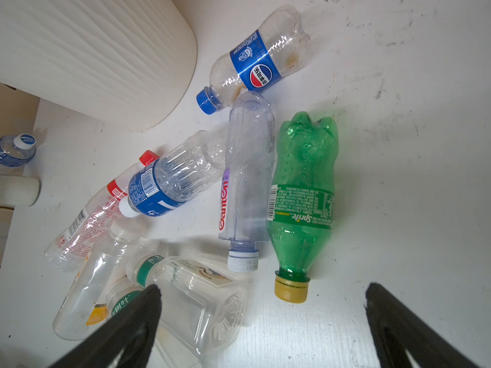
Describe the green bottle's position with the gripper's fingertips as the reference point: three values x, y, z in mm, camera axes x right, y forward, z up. (34, 81, 43)
